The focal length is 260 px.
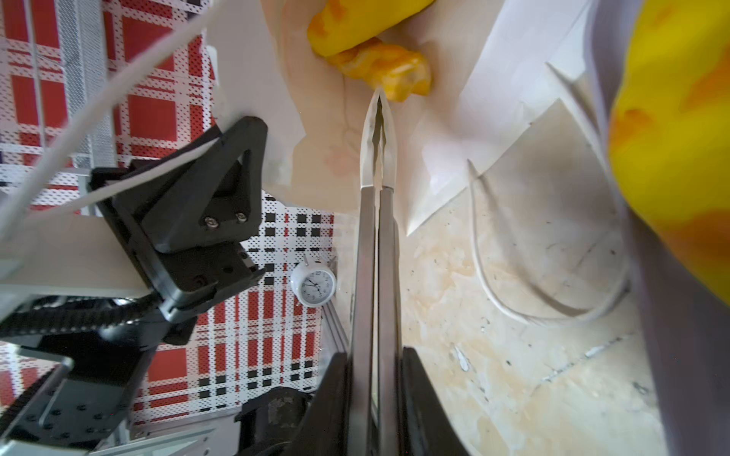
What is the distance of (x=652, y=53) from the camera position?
7.1 cm

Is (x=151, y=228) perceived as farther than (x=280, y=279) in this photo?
No

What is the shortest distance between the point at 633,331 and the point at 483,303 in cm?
7.5

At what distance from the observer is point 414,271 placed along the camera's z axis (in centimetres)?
24.5

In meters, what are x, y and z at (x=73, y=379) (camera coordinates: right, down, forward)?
(-0.206, 0.102, 0.177)

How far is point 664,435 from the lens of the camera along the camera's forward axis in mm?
86

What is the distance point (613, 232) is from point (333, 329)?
0.510m

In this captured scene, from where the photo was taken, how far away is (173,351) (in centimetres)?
55.4

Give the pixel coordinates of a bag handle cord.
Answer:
(501,305)

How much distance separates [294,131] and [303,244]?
0.463 meters

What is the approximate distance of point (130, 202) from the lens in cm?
13.6

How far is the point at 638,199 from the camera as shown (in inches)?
3.00

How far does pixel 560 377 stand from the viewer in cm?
12.1

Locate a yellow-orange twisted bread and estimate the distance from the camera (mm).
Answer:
[389, 73], 201 mm

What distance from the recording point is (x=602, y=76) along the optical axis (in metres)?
0.099

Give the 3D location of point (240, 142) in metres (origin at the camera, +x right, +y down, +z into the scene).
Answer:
(-0.070, -0.041, 0.138)

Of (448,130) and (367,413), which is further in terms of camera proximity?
(448,130)

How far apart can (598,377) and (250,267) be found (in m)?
0.197

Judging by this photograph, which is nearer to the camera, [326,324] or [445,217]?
[445,217]
